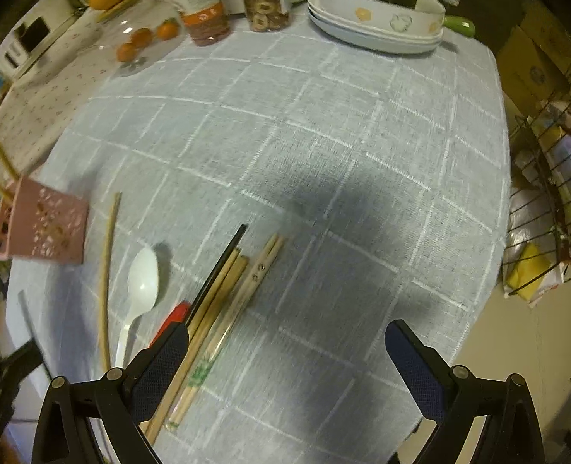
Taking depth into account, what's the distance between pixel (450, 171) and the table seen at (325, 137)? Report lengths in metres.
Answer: 0.111 metres
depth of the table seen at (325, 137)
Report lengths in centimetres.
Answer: 18.1 centimetres
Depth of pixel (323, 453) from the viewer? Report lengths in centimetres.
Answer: 12.1 centimetres
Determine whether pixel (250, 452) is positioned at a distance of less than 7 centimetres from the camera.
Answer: no
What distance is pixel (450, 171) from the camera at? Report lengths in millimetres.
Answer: 163 millimetres
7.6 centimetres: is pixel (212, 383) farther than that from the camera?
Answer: yes
